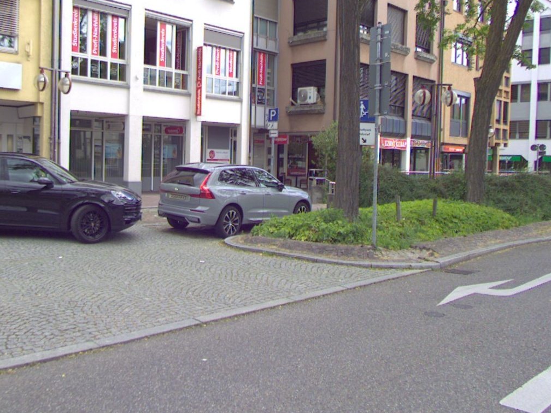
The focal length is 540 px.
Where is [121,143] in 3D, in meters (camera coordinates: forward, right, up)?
(23.01, -6.73, 2.64)

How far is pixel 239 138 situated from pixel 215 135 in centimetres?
247

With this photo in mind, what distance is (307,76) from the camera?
1217 inches

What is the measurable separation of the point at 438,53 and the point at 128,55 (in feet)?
65.3

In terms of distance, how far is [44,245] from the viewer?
32.0 ft

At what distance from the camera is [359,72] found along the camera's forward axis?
11220mm

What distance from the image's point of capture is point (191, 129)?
22.4 m

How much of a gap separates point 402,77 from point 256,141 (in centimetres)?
879

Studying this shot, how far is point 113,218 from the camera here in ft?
34.9

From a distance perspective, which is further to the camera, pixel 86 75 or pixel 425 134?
pixel 425 134

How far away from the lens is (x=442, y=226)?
40.7ft

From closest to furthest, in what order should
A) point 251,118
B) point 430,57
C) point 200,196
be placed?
point 200,196
point 251,118
point 430,57

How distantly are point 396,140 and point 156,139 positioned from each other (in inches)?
512

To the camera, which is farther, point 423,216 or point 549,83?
point 549,83

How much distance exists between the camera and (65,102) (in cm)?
1779

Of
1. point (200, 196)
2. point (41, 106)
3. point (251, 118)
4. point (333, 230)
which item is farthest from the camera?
point (251, 118)

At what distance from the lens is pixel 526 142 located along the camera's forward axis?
180ft

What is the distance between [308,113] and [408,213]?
15693 millimetres

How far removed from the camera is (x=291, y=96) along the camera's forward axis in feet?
91.9

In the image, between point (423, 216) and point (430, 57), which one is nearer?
point (423, 216)

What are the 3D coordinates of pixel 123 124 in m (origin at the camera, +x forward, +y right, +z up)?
(20.69, -5.98, 3.11)

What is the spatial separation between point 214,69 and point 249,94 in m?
2.26

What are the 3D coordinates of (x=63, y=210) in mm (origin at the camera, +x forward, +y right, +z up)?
(10337, -4219, -104)
